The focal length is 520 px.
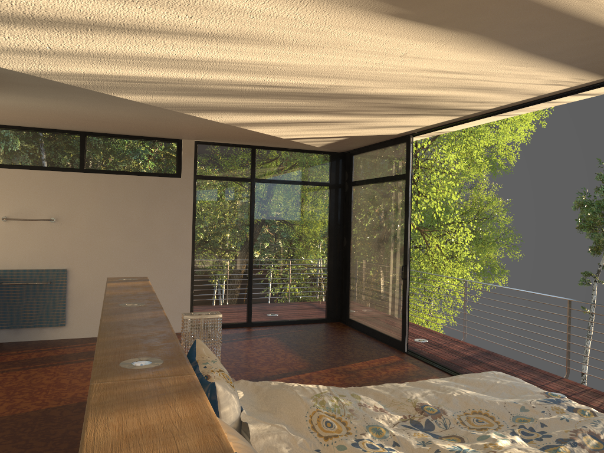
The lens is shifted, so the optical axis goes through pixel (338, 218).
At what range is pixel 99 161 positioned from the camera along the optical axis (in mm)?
6384

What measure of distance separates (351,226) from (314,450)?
5.49 meters

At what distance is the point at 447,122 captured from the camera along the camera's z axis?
5174 millimetres

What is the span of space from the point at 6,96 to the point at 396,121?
2.91 m

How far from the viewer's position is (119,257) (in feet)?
21.0

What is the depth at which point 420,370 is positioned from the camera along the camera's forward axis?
17.2 ft

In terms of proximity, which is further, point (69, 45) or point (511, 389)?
point (511, 389)

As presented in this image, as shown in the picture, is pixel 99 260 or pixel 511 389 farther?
pixel 99 260

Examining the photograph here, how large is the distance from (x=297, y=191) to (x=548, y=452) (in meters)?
5.68

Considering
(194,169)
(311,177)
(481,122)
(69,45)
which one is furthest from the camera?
(311,177)

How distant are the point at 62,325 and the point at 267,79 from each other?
518 centimetres

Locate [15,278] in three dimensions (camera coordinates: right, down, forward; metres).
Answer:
(-3.68, 0.68, 5.95)

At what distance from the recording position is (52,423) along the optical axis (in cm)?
367

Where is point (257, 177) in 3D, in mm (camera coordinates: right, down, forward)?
(-1114, -570, 7173)

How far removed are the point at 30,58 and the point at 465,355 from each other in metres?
5.27

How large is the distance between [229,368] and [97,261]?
2.40m

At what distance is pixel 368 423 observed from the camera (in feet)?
7.12

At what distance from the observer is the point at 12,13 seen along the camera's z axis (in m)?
1.27

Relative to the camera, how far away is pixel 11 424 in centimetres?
363

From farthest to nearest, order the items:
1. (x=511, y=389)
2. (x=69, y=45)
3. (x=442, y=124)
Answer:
(x=442, y=124) > (x=511, y=389) > (x=69, y=45)

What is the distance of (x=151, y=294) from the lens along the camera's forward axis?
3.36 meters

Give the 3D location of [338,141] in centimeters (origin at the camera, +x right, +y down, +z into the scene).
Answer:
(0, -86, 579)

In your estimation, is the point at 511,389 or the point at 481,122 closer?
the point at 511,389
